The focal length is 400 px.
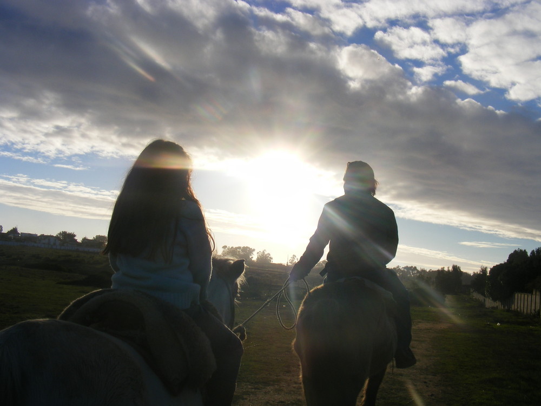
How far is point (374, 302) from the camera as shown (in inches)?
150

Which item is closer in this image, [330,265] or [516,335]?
[330,265]

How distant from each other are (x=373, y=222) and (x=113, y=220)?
289 centimetres

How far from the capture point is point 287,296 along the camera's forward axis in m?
4.92

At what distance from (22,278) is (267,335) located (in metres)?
19.9

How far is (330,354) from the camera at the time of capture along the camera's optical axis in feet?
10.9

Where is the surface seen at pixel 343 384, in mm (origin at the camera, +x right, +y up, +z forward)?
(594, -1476, 3297)

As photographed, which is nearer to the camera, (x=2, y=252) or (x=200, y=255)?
(x=200, y=255)

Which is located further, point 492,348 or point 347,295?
point 492,348

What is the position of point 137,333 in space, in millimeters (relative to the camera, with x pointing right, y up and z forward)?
(-722, -710, 2195)

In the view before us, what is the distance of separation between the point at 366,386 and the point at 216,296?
7.43ft

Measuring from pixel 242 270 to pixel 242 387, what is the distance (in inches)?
139

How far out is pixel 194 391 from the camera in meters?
2.46

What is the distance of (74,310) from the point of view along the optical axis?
7.42 ft

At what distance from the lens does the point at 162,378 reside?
2.15 metres

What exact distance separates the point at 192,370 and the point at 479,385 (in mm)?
7969

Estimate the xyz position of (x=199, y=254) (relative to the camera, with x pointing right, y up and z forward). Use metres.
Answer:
(-0.48, -0.35, 2.73)

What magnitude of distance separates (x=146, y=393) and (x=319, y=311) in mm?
1878

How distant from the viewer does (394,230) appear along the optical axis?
471 cm

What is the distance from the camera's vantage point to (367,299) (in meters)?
3.75

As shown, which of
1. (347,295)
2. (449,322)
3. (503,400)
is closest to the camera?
(347,295)

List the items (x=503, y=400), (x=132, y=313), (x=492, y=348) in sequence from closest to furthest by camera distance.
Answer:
(x=132, y=313) → (x=503, y=400) → (x=492, y=348)

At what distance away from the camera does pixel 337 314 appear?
3.46m
